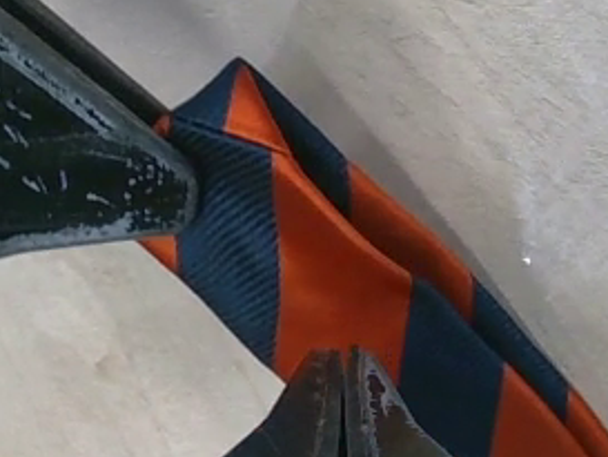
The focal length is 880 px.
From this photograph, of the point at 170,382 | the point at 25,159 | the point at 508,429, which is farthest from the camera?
the point at 170,382

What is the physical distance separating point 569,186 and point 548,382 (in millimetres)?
37

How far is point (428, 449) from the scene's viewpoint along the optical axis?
0.098 meters

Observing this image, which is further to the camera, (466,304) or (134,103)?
(466,304)

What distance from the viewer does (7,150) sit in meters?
0.131

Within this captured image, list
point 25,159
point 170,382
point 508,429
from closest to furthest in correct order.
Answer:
point 25,159 → point 508,429 → point 170,382

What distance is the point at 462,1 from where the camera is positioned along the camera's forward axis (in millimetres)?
173

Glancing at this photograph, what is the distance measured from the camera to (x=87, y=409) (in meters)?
0.233

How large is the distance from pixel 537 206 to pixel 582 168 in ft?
0.037

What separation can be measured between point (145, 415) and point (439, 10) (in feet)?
0.402

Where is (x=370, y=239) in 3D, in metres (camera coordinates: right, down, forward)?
(0.012, 0.002, 0.158)

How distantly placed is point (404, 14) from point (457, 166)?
1.30 inches

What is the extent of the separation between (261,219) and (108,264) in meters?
0.092

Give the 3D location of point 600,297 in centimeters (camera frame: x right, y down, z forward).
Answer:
(5.6, 1.3, 16.3)

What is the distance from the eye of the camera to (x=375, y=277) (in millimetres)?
152

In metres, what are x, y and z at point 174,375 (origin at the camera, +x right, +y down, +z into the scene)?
(-0.032, 0.036, 0.217)

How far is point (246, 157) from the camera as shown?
14.1 centimetres

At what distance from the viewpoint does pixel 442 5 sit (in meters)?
0.175

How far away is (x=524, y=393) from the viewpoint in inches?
6.19

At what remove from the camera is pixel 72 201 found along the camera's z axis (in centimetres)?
13.8

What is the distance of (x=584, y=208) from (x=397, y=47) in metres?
0.050

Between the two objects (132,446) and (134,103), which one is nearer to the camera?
(134,103)

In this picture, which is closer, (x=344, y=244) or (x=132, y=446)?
(x=344, y=244)
